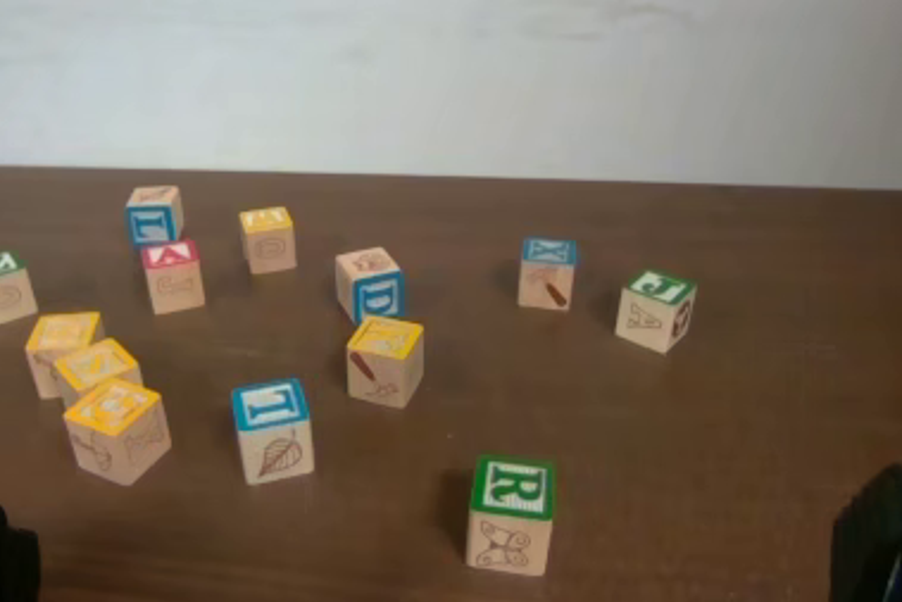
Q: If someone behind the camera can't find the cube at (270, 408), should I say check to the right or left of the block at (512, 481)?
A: Left
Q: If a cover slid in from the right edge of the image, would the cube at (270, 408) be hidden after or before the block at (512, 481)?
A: After
